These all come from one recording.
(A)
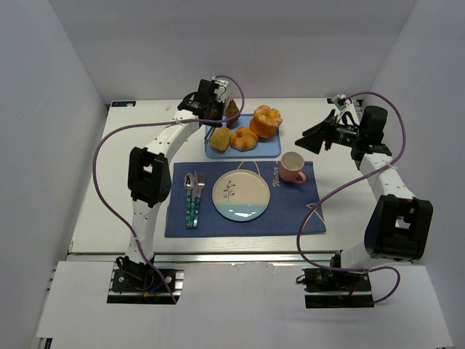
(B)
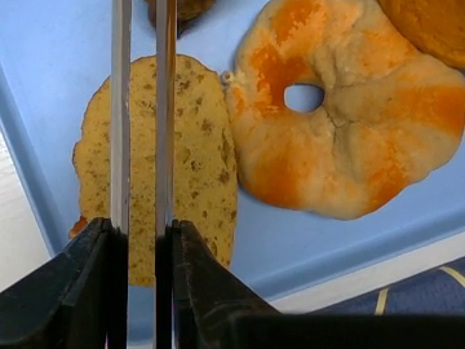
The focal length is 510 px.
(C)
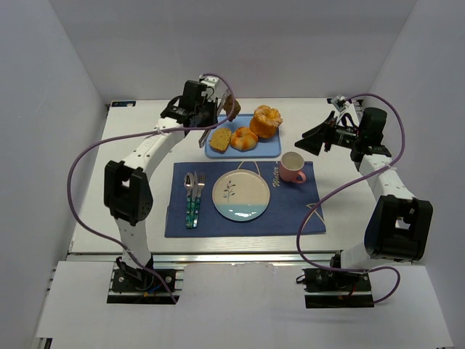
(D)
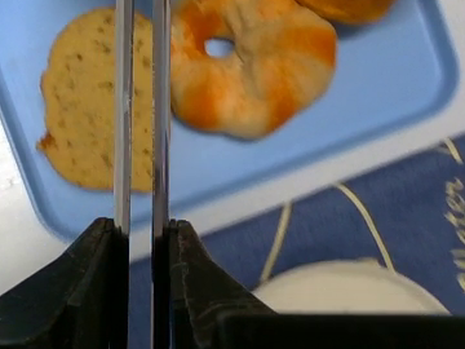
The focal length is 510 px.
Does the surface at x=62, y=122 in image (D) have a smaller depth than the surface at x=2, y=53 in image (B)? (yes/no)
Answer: no
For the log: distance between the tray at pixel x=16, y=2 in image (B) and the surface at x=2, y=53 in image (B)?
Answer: approx. 1.0 inches
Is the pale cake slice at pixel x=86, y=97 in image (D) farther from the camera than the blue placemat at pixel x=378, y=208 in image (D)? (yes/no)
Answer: no
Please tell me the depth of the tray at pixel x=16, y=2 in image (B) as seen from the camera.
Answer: approx. 9.4 inches
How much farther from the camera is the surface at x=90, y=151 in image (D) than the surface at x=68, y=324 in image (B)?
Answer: 8.7 inches
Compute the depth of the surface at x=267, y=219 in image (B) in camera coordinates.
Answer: approx. 10.7 inches
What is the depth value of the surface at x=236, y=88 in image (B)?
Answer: approx. 9.9 inches
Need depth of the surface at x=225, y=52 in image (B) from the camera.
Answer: approx. 10.2 inches
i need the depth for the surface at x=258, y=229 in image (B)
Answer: approx. 10.7 inches
